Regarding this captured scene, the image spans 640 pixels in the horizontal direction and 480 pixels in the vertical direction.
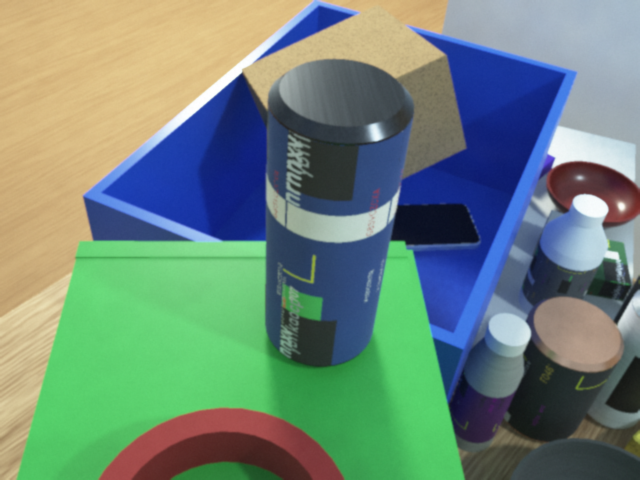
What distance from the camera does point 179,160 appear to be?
60.9 cm

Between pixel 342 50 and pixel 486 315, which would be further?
pixel 486 315

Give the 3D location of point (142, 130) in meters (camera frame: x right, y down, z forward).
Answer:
(-0.502, -0.310, 1.932)

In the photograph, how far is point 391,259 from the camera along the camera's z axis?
1.227ft

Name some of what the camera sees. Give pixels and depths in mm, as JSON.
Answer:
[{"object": "bowl", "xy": [597, 185], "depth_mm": 829}, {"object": "can", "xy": [331, 204], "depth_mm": 246}]

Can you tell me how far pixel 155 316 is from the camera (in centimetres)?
33.5

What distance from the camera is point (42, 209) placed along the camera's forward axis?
1.670 metres

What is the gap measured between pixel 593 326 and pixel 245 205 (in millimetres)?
396

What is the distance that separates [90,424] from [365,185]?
15.8 centimetres

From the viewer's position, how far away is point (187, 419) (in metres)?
0.268

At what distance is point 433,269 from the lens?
28.21 inches

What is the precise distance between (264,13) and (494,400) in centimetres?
222.5

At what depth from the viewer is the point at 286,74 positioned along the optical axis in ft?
0.818

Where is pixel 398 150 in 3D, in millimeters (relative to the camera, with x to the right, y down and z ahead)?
(28, -32, 242)

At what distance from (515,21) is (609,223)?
42.1 centimetres

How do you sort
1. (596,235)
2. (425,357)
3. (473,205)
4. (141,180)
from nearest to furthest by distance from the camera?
(425,357) → (141,180) → (596,235) → (473,205)

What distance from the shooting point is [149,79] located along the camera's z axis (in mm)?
2127

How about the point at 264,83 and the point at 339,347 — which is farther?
the point at 264,83
